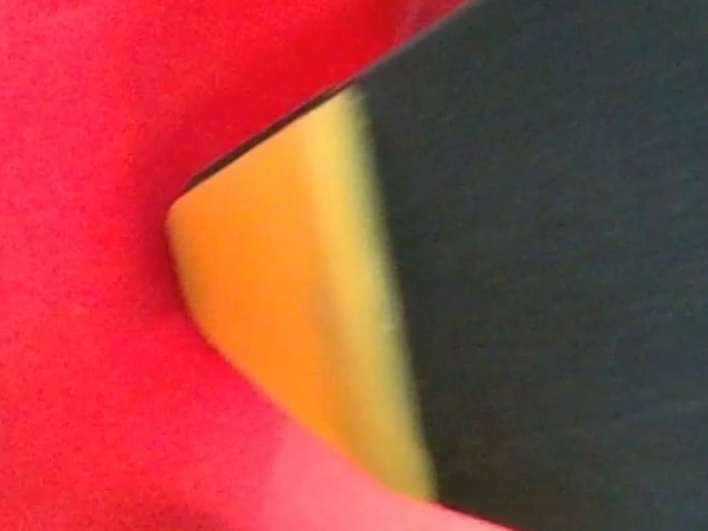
- Estimate how far from the lens point [33, 500] is. Answer in inches.
= 3.4
- How distant is point [318, 231] from point [314, 28]? Answer in inches.
= 2.1
- which of point [587, 303] and point [314, 28] does the camera see from farther away
= point [314, 28]
- Next, the distance between point [158, 380] and point [33, 500]. Answer in inches.
= 0.8
